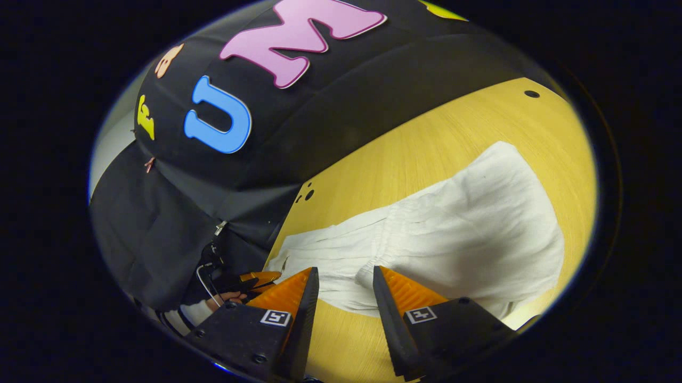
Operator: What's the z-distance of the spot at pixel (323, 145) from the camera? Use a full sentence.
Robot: The distance from the camera to the spot at pixel (323, 145) is 53.7 centimeters.
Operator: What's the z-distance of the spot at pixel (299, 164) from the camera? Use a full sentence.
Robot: The distance from the camera to the spot at pixel (299, 164) is 61.8 centimeters.
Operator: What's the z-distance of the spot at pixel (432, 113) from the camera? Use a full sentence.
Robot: The distance from the camera to the spot at pixel (432, 113) is 37.1 centimeters.
